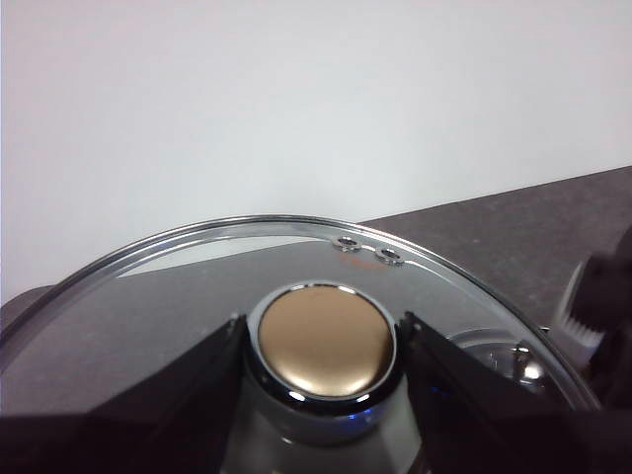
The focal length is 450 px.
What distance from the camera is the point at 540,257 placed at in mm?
728

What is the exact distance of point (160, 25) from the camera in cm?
62.5

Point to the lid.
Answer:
(177, 268)

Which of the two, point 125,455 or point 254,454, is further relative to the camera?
point 254,454

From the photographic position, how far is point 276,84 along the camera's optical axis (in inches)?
27.53

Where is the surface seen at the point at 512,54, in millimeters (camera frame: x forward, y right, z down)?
(738, 308, -300)

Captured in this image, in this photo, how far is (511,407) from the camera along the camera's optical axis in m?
0.080

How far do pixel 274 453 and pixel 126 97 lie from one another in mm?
675

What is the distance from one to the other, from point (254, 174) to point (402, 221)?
30.1 cm

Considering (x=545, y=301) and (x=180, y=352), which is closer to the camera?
(x=180, y=352)

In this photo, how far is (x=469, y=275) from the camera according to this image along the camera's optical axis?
0.205 meters

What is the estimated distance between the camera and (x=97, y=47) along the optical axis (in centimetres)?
62.8

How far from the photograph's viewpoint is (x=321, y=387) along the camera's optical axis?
0.109 meters

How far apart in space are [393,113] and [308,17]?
0.207m

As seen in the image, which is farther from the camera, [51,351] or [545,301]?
[545,301]

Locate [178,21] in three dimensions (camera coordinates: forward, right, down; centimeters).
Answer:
(62.6, -20.2, -30.1)

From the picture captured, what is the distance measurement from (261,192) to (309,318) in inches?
27.33

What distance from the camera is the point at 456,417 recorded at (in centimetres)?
9.4
